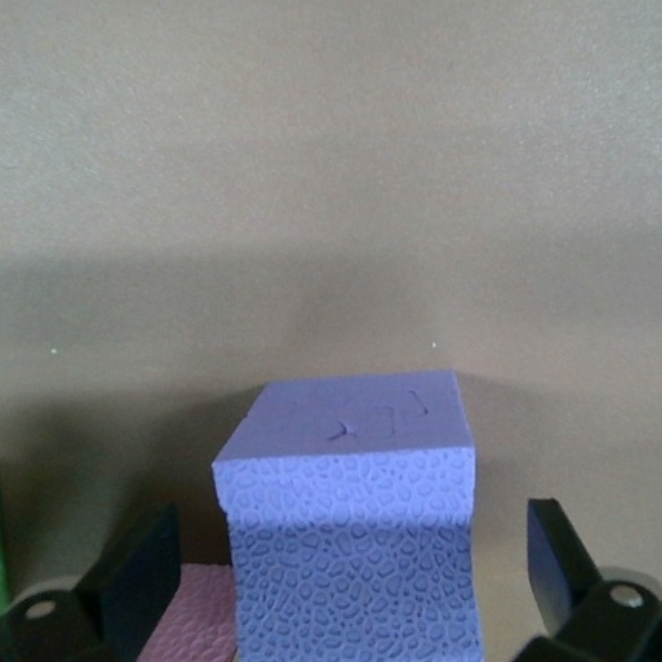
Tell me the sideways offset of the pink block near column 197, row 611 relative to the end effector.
5.1 centimetres left
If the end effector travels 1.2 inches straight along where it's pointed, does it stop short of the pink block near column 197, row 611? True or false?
False
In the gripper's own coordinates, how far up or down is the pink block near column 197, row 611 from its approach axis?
4.3 centimetres down
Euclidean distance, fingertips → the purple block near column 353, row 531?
3.6 centimetres
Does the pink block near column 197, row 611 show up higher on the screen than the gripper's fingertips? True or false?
False
